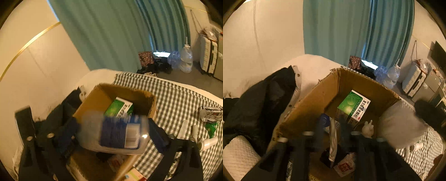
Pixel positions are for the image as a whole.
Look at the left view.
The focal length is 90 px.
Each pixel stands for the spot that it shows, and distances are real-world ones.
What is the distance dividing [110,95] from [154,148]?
0.235 metres

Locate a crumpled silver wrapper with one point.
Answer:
(211, 114)

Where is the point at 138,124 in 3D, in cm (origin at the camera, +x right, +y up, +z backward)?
(2.9, -3.4, -8.5)

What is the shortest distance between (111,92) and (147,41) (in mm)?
1267

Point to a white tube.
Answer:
(208, 143)

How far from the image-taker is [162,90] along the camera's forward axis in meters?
0.314

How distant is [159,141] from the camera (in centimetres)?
6.6

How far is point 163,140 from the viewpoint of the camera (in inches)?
2.39

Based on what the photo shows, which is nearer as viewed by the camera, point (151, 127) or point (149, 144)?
point (151, 127)

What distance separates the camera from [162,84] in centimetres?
32.6

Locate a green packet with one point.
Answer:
[211,127]

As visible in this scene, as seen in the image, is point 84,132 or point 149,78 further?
point 149,78

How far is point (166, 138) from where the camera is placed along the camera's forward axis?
0.203 feet

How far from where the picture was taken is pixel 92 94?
0.291 meters

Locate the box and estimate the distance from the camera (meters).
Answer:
[95, 101], 0.296 meters

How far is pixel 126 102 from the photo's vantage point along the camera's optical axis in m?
0.282

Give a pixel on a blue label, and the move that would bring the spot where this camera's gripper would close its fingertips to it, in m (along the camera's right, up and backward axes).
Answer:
(116, 133), offset (0.004, -0.005, 0.047)

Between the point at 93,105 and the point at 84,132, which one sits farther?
the point at 93,105

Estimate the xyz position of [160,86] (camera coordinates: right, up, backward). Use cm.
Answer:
(21.2, 3.2, -32.9)

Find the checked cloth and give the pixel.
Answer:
(175,97)

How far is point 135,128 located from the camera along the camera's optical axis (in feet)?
0.273

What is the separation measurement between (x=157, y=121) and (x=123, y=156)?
165 millimetres
